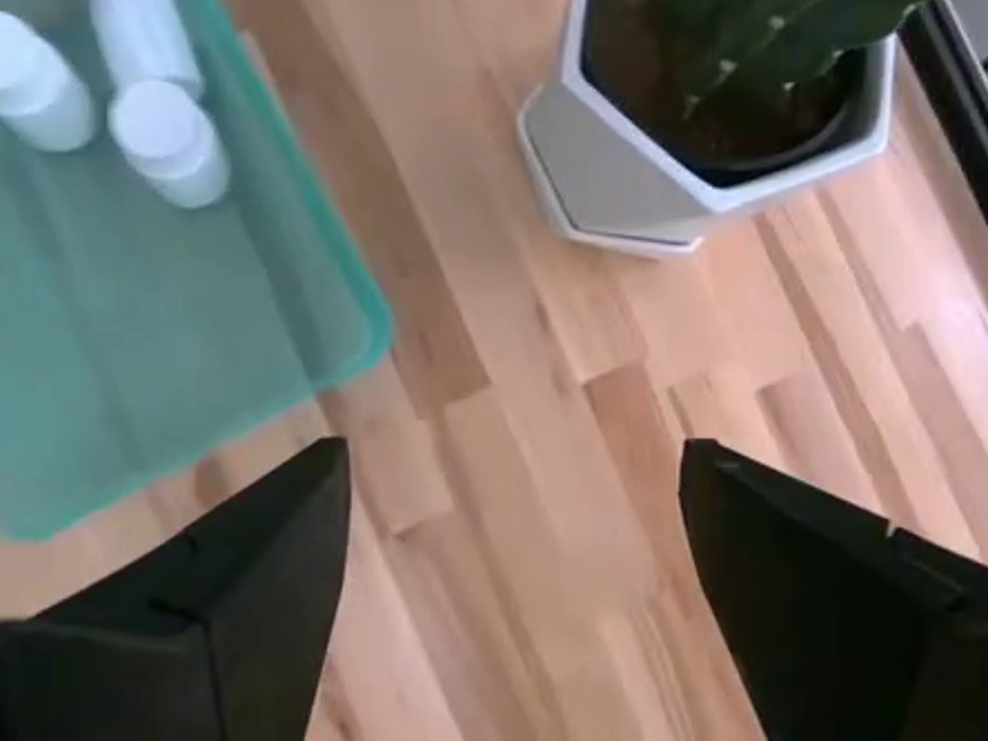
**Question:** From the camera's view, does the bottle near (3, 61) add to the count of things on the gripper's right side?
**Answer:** no

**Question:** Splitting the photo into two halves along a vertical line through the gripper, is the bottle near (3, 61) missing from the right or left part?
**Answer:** right

